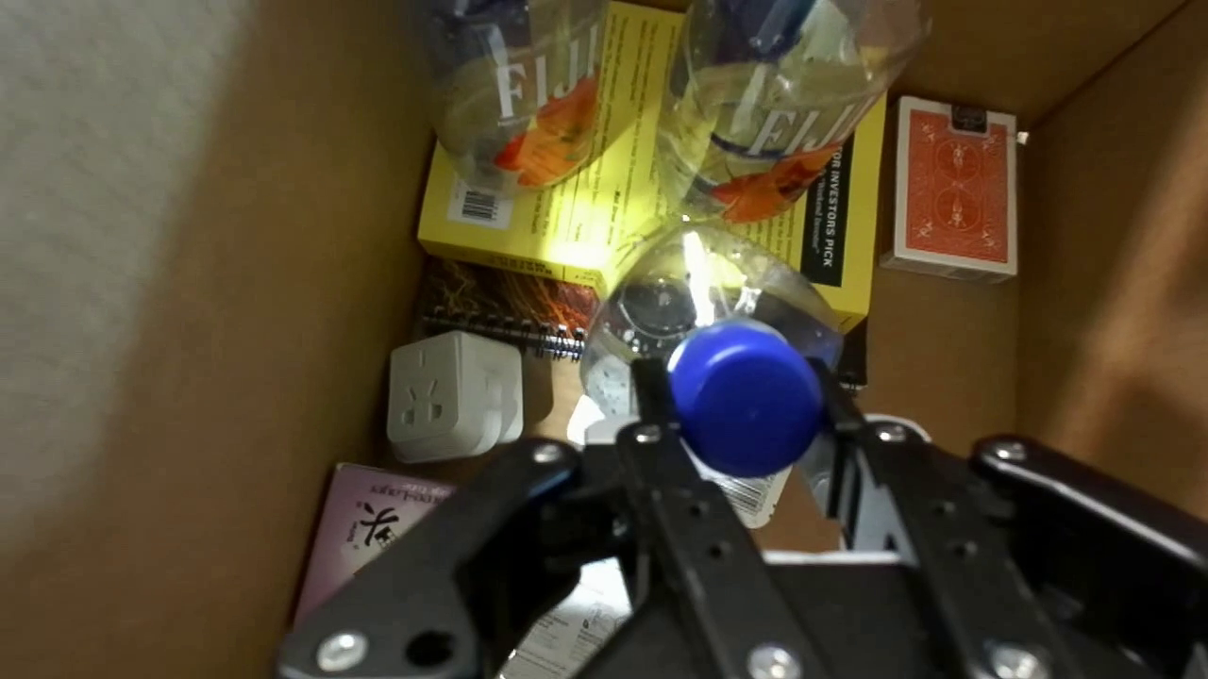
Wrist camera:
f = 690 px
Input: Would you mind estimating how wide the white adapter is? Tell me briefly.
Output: I'd put it at 56 millimetres.
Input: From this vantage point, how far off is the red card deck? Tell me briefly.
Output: Looks like 348 millimetres.
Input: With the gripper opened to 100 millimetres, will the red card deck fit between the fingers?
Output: yep
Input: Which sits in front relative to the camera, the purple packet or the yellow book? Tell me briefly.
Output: The purple packet is in front.
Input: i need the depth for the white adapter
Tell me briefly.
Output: Around 272 millimetres.
